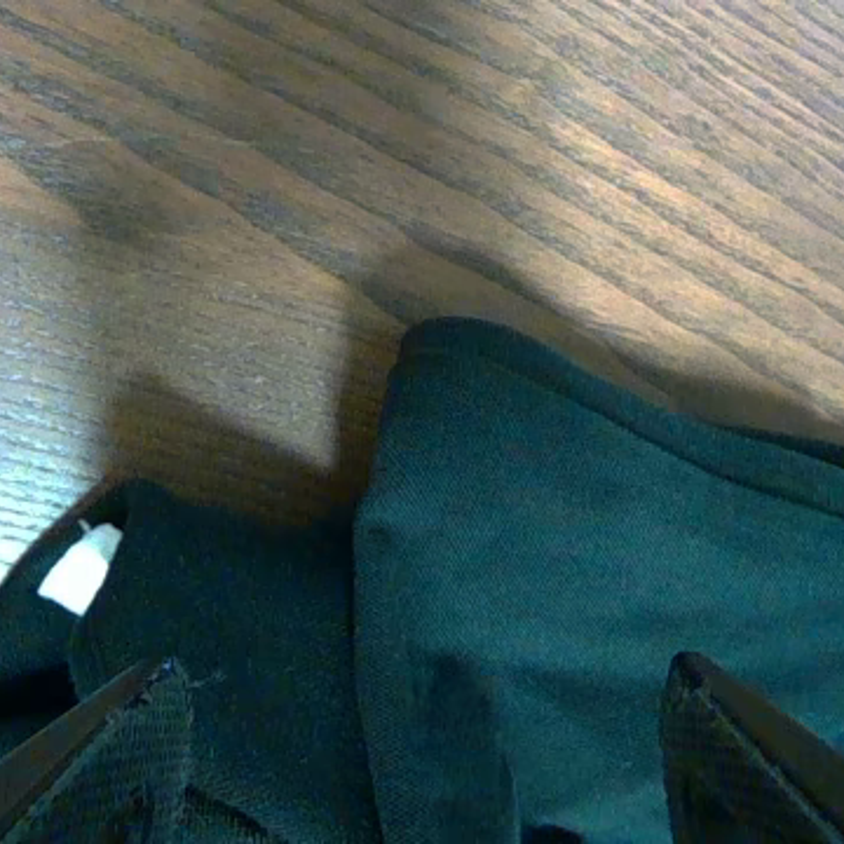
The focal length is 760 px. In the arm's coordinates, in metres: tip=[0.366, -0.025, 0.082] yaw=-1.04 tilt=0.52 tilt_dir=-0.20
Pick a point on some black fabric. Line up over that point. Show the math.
Black fabric: at (423, 657)
Where the gripper would land: (286, 558)
Offset right in the image ≈ 0.027 m
Offset up in the image ≈ -0.022 m
Image right, in the arm's axes = (cos(yaw), sin(yaw)) = (cos(-1.04), sin(-1.04)) = (0.506, -0.862)
Image up, in the arm's axes = (-sin(yaw), cos(yaw)) = (0.862, 0.506)
Move = offset right × image right + offset up × image up = 0.027 × (0.506, -0.862) + (-0.022) × (0.862, 0.506) = (-0.005, -0.034) m
Target = tip + move = (0.366, -0.025) + (-0.005, -0.034) = (0.361, -0.059) m
Length of the move = √((-0.005)² + (-0.034)²) = 0.034 m
Already lined up (within 0.02 m)? 0.034 ≥ 0.02, so no
